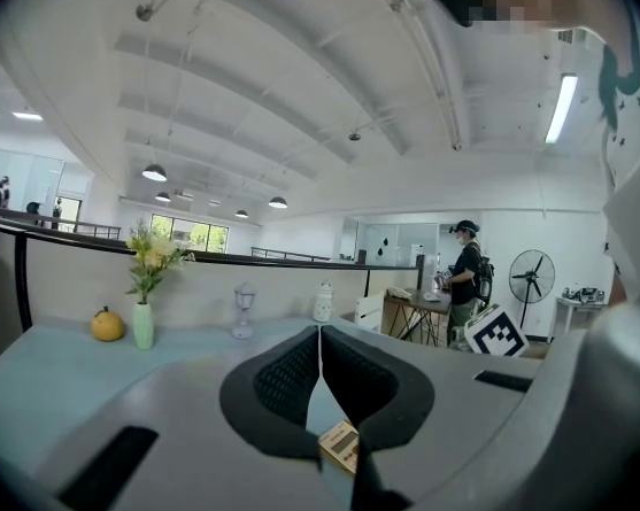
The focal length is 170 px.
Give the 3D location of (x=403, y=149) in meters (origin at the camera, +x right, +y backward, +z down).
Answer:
(1.927, -3.301, -2.365)

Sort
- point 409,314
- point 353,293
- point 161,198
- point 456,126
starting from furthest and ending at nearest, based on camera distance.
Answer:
1. point 161,198
2. point 456,126
3. point 409,314
4. point 353,293

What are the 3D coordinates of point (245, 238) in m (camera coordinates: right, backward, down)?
(-2.358, -5.182, -0.524)

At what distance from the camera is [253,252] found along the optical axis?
208.95 inches

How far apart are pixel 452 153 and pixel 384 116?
5.351 ft

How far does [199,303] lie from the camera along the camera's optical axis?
20.93 inches

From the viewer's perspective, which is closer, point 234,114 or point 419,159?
point 234,114

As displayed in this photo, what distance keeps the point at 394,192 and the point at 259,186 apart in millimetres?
4204

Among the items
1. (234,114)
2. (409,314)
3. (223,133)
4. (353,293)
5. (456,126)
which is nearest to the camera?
(353,293)

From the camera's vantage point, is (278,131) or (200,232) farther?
(200,232)

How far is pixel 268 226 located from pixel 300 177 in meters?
2.04

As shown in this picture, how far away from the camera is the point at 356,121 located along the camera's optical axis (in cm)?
269.6

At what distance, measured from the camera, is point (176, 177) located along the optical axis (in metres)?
4.08

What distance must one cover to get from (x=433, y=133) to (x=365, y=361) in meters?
4.10

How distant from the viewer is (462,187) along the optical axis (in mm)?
2607

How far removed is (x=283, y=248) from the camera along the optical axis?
562.3 cm

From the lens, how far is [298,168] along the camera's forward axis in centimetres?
458.7

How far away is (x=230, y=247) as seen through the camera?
494.4cm

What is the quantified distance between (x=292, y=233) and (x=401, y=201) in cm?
347.6

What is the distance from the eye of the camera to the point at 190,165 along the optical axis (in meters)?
3.92

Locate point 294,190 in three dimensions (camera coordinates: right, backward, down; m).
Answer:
(-0.866, -5.634, -2.246)

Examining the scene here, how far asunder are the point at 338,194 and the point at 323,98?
2553mm

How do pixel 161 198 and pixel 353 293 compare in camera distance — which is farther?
pixel 161 198
